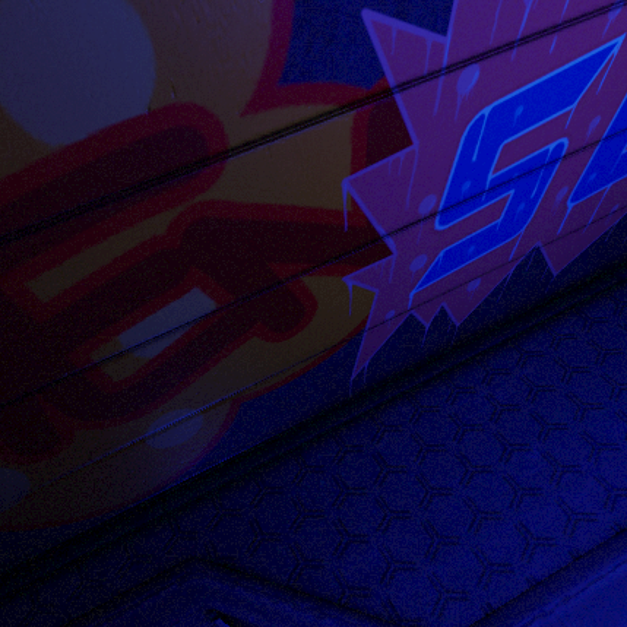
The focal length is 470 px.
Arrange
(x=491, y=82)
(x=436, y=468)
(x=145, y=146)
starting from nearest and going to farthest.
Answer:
(x=145, y=146) < (x=491, y=82) < (x=436, y=468)

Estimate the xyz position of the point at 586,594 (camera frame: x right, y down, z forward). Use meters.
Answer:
(1.88, 1.96, 3.26)

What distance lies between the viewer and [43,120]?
1637 mm

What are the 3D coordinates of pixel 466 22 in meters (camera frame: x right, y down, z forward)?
(0.66, -1.28, 2.39)

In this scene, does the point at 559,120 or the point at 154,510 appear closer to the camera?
the point at 559,120

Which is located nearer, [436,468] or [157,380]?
[157,380]

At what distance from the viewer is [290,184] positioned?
7.90 ft

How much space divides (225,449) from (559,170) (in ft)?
10.5

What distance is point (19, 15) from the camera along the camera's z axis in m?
1.45

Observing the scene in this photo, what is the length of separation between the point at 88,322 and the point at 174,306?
0.45 m

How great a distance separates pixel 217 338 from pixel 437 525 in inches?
92.9

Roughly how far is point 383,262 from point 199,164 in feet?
5.01

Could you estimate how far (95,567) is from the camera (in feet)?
11.2

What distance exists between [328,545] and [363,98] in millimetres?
3077

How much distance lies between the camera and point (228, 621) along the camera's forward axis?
3629 millimetres

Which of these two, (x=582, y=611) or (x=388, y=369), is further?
(x=388, y=369)

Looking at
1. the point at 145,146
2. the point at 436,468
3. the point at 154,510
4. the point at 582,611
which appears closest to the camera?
the point at 145,146

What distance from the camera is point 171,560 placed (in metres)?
3.46

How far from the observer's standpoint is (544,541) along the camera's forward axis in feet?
11.8

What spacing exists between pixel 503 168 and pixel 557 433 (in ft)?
7.73

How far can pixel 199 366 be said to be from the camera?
9.55ft

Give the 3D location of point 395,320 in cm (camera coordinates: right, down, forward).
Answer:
(62, 8, 381)

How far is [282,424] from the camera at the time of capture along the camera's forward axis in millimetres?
3995
